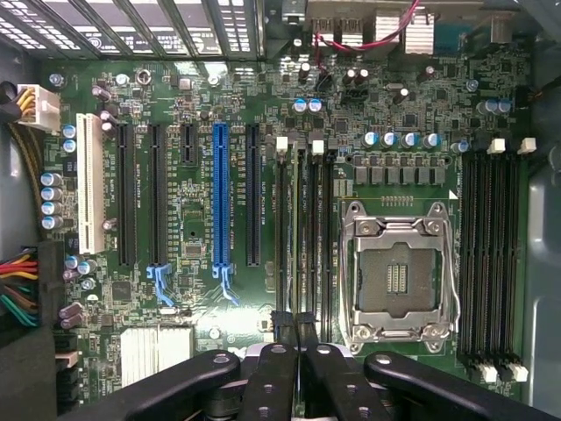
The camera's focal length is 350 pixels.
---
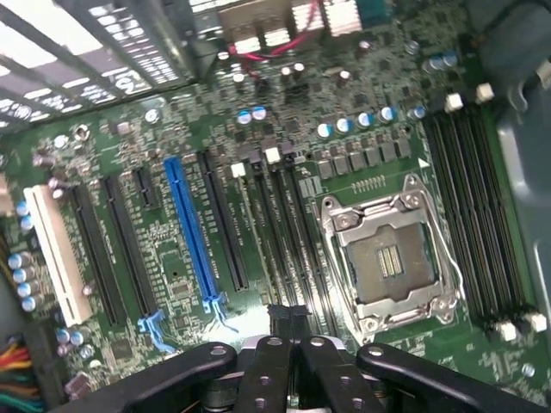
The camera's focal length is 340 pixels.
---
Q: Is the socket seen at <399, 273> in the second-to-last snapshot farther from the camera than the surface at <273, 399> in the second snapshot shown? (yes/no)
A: yes
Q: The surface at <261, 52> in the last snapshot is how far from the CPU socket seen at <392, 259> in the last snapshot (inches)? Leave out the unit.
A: 6.1
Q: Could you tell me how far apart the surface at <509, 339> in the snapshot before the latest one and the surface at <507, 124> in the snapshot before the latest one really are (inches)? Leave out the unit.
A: 5.8
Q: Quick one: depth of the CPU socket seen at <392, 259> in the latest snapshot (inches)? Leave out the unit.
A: 8.6
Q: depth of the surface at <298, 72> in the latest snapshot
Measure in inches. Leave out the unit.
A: 8.1
